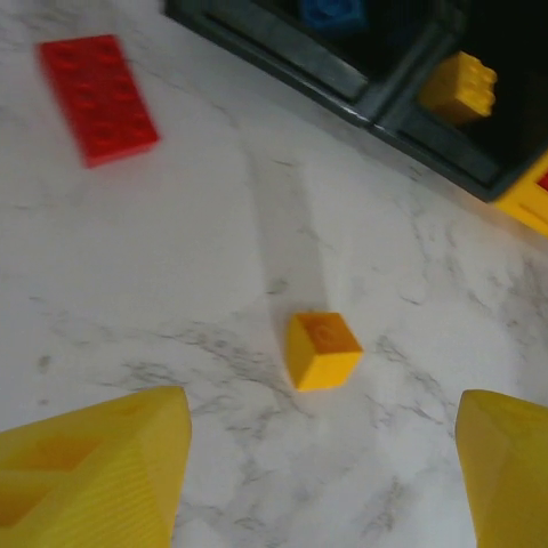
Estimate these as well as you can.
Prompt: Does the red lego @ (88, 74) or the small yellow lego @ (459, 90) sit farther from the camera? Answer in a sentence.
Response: Of the pair the red lego @ (88, 74) and the small yellow lego @ (459, 90), the one farther out is the small yellow lego.

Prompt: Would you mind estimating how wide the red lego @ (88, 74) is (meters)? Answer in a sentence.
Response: A gripper closing on the red lego @ (88, 74) needs an opening of about 0.03m.

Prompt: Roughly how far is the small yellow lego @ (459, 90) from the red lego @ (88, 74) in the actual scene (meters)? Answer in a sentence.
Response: The distance from the small yellow lego @ (459, 90) to the red lego @ (88, 74) is 0.22m.

